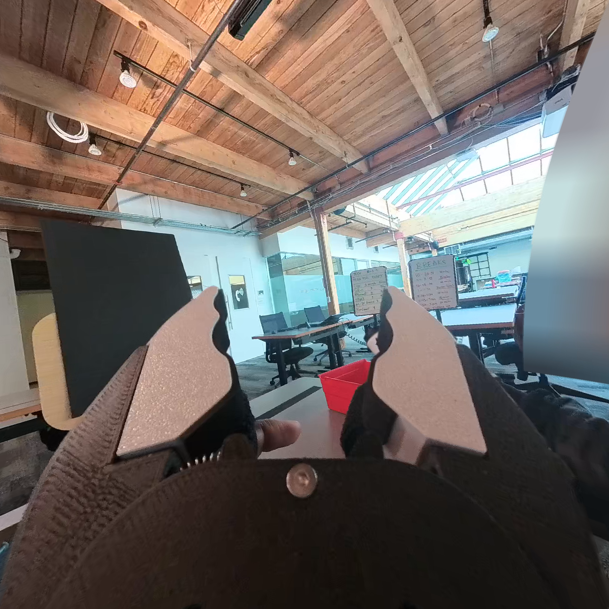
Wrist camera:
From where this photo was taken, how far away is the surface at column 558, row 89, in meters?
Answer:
2.618 meters.
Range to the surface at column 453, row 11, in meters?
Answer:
2.289 meters.
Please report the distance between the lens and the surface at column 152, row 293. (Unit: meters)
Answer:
0.667 meters.
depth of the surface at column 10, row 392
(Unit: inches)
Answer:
193.3 inches.
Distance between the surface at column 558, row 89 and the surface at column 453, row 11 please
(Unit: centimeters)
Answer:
137.4 centimeters.
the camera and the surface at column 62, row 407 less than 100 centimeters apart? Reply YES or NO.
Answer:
YES.
